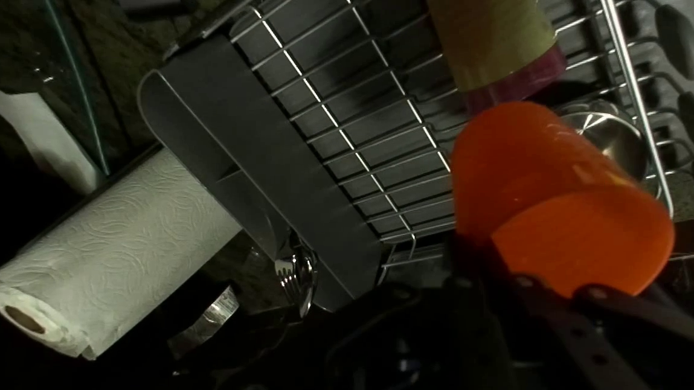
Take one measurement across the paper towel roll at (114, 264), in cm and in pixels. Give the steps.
Real span: about 12.7 cm
Opposite edges: (73, 215), (152, 308)
Span in pixels = sqrt((152 - 73)^2 + (308 - 215)^2) = 122 px
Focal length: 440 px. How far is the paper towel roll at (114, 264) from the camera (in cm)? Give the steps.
Distance from the camera = focal length * real span / span in pixels = 440 * 12.7 / 122 = 45.8 cm
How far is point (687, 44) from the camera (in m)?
0.236
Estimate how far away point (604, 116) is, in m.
0.315
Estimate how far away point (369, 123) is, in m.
0.454
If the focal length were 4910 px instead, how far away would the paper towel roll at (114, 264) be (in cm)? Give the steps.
Distance from the camera = focal length * real span / span in pixels = 4910 * 12.7 / 122 = 511.1 cm
